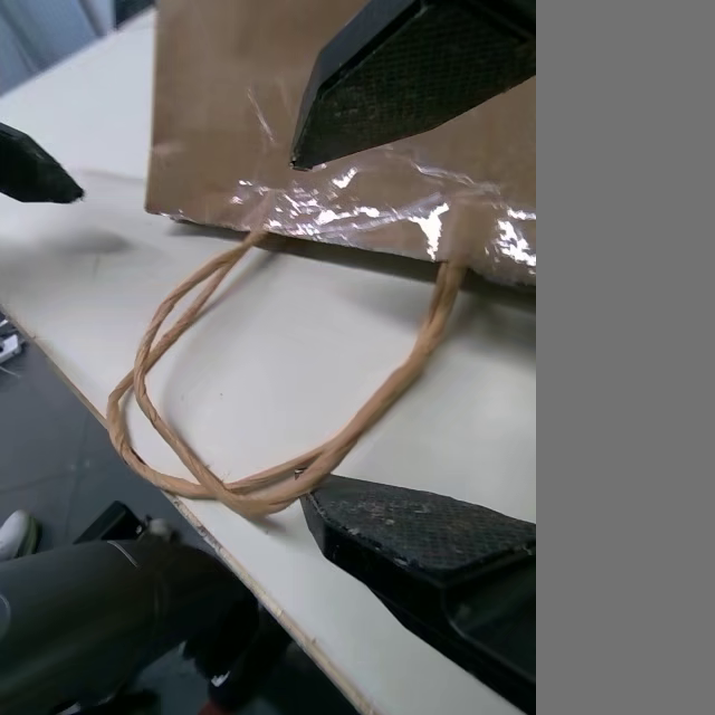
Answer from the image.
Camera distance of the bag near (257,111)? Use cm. 15.6
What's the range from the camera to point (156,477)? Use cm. 11.9
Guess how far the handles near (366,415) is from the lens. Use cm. 10.8
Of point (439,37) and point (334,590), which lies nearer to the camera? point (439,37)
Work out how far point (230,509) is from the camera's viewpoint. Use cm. 10.8
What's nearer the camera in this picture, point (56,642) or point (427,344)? point (427,344)
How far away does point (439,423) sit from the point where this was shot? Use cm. 10.3
